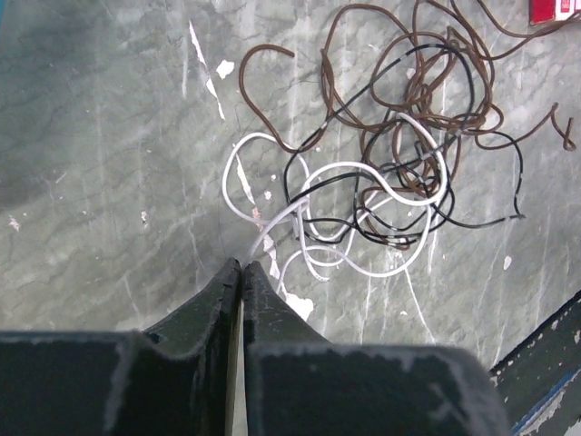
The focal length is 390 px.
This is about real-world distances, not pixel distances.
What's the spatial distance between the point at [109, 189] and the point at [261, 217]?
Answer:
About 0.07 m
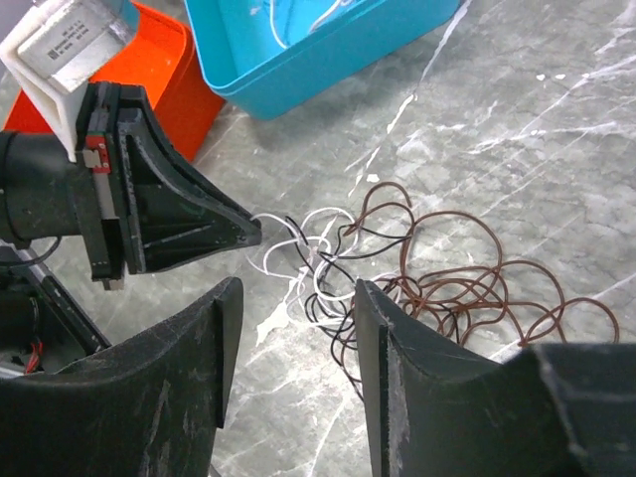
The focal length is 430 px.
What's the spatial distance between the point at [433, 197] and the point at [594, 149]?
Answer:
About 0.10 m
